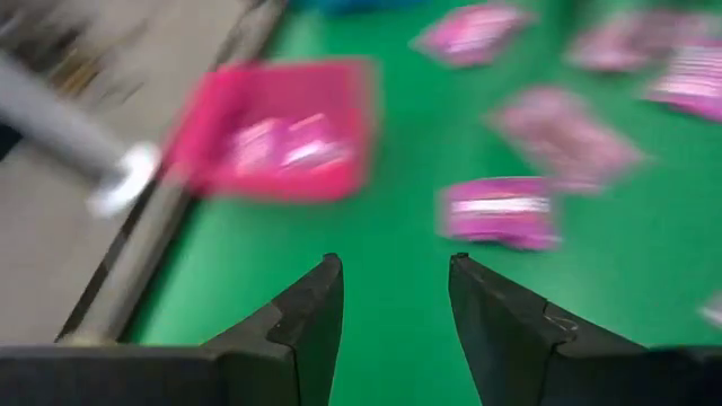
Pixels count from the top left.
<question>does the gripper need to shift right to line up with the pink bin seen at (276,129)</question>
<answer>no</answer>
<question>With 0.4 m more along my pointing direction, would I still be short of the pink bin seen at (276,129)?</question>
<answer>no</answer>
